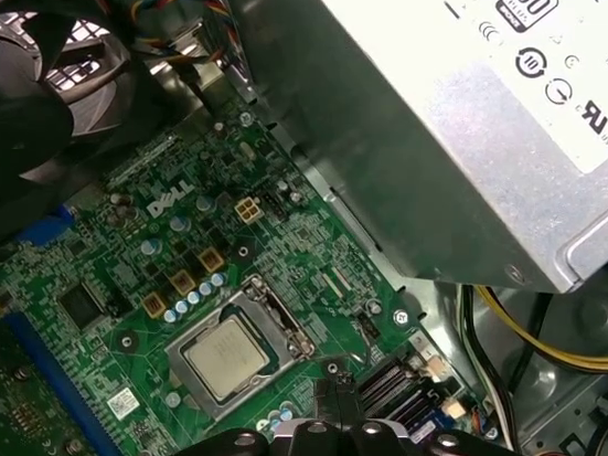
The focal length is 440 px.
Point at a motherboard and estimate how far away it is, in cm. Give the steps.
Pixel: (205, 286)
Edge pixels: (74, 420), (363, 252)
Span in the image = √((363 − 74)² + (420 − 252)²) = 334 px
Actual span ≈ 16.3 cm
Depth = focal length × actual span ÷ span in the image = 440 × 16.3 ÷ 334 = 21.5 cm
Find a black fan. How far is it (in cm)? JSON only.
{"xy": [34, 142], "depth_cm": 13.9}
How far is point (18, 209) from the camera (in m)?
0.167
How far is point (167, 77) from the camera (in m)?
0.192
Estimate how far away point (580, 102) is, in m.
0.089
